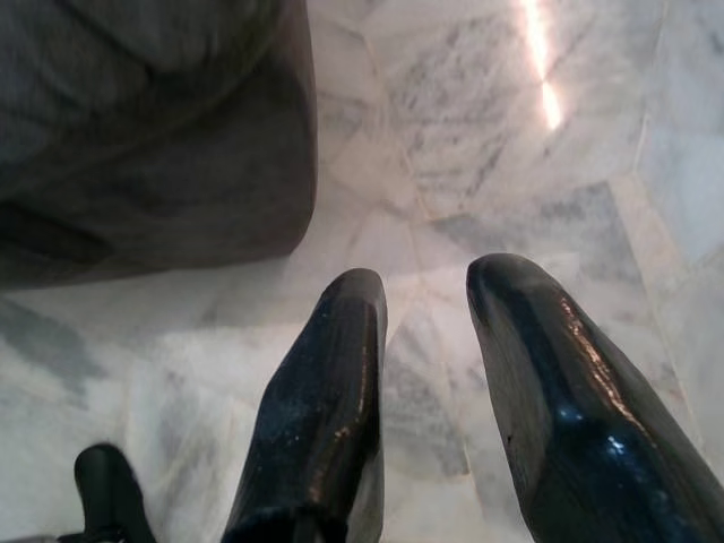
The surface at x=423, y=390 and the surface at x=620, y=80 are 22.5 inches apart.
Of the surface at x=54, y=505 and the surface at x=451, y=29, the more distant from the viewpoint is the surface at x=451, y=29.
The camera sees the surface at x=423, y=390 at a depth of 24.9 inches.
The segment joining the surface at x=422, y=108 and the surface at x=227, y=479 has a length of 23.9 inches.
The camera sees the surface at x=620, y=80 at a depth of 27.8 inches.
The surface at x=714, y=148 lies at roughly 27.1 inches from the camera.
